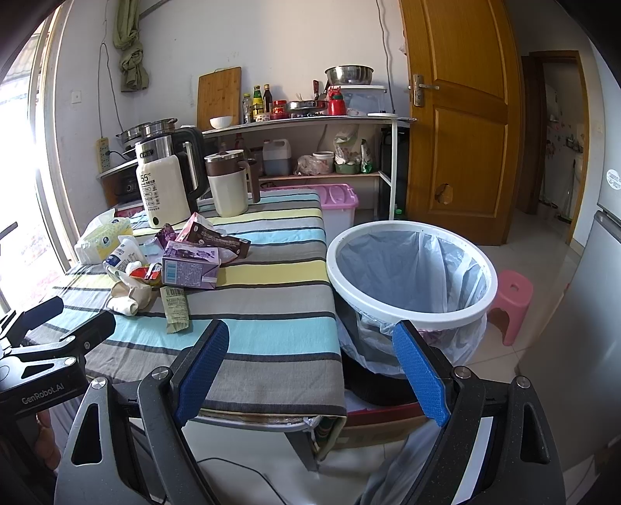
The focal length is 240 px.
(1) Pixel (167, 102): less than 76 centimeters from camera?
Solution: no
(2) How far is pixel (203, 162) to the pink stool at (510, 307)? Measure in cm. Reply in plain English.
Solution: The distance is about 106.8 centimeters.
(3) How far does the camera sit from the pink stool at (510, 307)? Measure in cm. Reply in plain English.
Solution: Close to 63.2 centimeters.
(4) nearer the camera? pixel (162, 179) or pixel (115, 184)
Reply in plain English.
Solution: Closer: pixel (162, 179)
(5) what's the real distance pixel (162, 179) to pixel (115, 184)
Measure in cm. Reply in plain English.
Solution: Estimated: 122.6 centimeters.
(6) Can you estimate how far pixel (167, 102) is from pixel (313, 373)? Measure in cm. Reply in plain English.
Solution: ~189.7 centimeters
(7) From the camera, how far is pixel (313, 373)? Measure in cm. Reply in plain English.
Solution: It's about 18.0 centimeters away.
